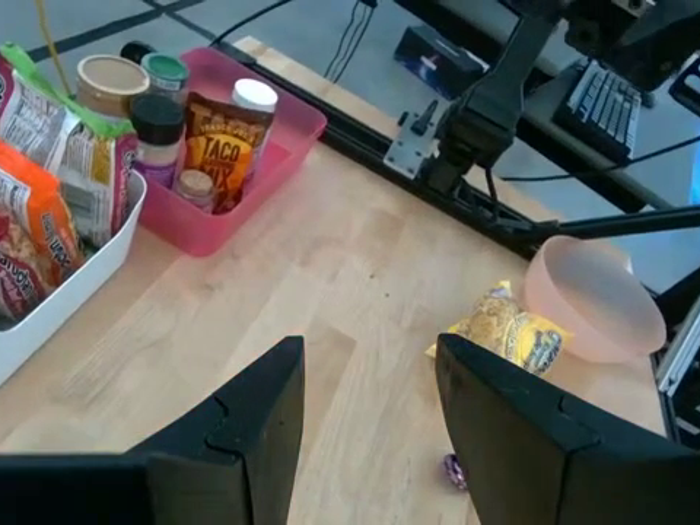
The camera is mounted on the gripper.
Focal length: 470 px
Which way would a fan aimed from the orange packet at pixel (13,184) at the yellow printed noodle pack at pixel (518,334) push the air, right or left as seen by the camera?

right

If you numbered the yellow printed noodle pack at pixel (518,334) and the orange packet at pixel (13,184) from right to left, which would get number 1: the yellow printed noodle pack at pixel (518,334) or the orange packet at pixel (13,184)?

the yellow printed noodle pack

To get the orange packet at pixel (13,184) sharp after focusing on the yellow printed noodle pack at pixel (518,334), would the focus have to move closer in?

yes

